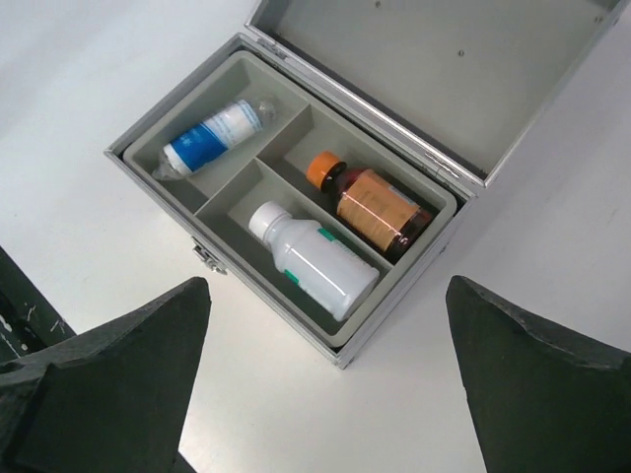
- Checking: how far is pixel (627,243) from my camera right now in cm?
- 39.1 centimeters
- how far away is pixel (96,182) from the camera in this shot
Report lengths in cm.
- 47.2 centimeters
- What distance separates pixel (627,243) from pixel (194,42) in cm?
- 52.8 centimeters
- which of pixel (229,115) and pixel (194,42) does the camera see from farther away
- Pixel (194,42)
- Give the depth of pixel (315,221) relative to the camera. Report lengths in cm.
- 33.0 centimeters
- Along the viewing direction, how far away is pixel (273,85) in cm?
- 36.9 centimeters
